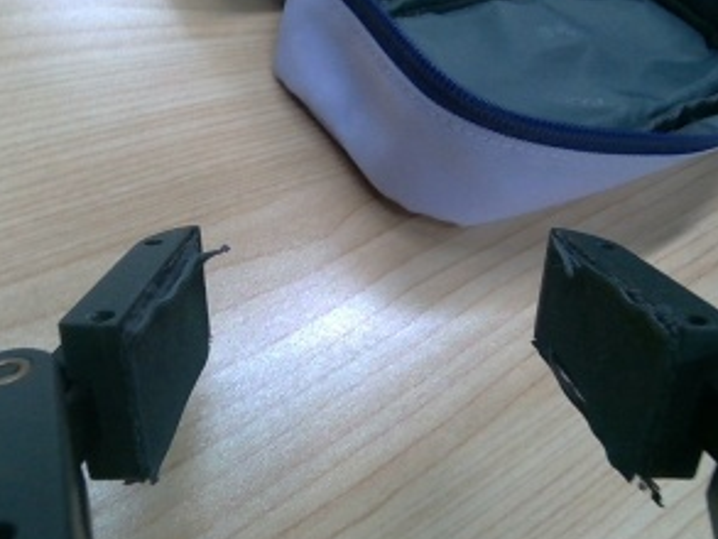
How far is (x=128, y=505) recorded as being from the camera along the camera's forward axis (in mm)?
104

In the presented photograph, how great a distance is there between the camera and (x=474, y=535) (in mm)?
119

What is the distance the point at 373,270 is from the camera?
15.0 centimetres

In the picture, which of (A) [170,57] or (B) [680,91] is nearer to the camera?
(A) [170,57]

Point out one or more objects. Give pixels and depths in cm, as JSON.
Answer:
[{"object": "blue zip", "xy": [559, 131], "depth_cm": 13.1}]

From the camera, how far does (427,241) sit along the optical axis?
16.0cm

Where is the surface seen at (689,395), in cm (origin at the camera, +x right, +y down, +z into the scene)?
(4.5, 1.7, 7.3)

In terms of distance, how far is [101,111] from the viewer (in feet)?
0.504

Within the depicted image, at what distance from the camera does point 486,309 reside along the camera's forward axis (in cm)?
15.3

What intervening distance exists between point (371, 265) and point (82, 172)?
0.083m

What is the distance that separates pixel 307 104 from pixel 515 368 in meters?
0.103

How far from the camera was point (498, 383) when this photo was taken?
141 mm

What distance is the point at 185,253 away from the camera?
87mm

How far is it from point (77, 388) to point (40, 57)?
0.447 ft

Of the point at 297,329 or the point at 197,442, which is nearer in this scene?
the point at 197,442

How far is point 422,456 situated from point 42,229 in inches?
4.30

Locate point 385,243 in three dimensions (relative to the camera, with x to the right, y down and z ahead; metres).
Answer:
(0.008, -0.008, 0.156)

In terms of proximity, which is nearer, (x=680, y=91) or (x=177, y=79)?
(x=177, y=79)
